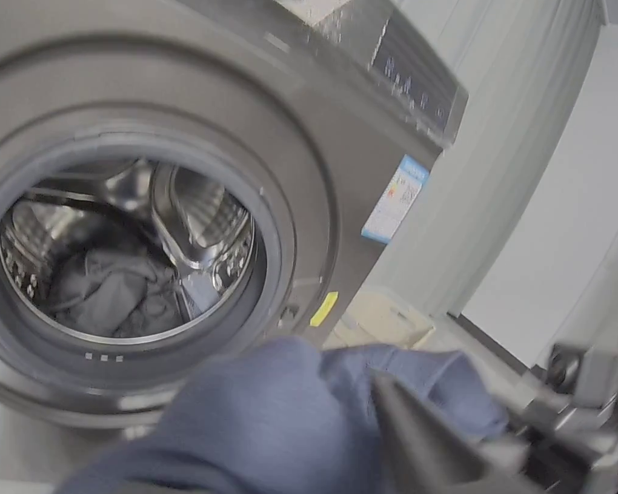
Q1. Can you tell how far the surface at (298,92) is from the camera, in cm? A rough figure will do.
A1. 25 cm

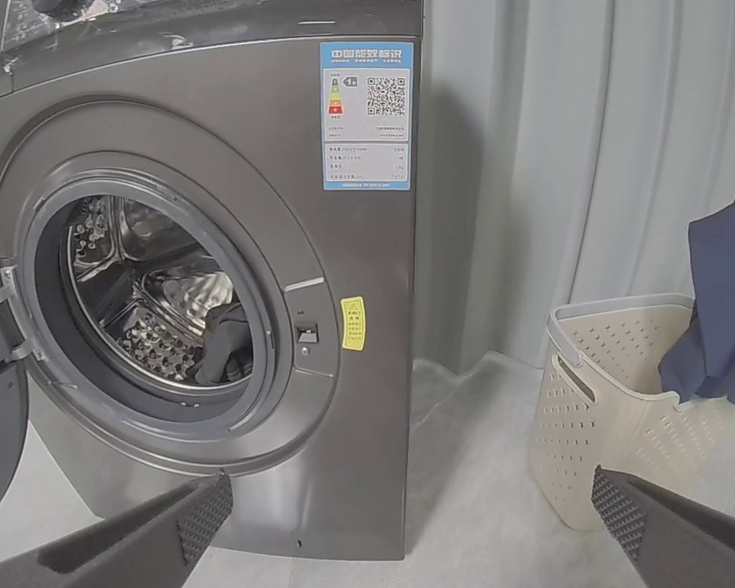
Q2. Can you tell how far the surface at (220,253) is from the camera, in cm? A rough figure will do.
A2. 33 cm

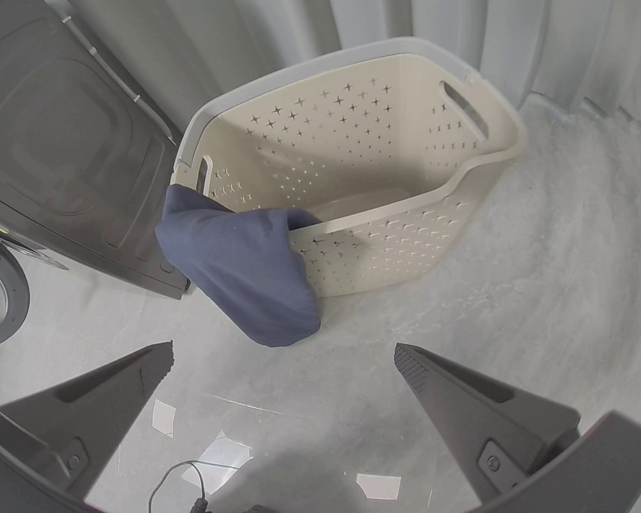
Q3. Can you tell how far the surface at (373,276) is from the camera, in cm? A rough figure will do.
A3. 41 cm

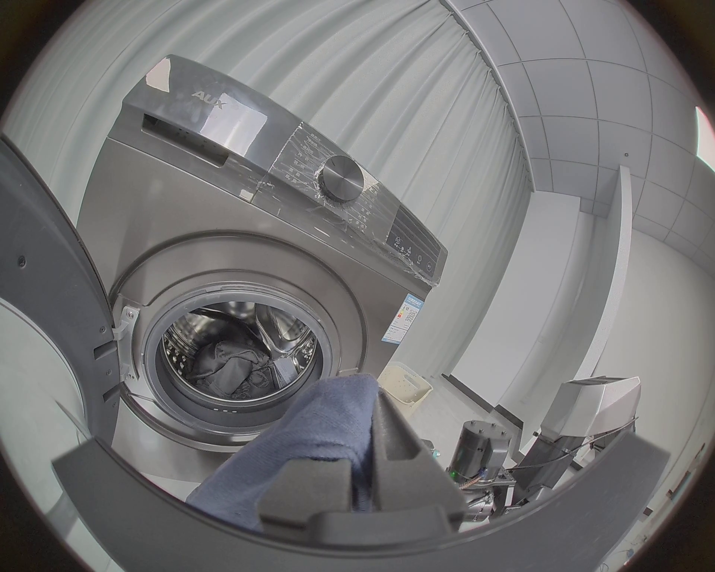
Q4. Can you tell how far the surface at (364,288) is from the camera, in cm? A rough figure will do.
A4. 31 cm

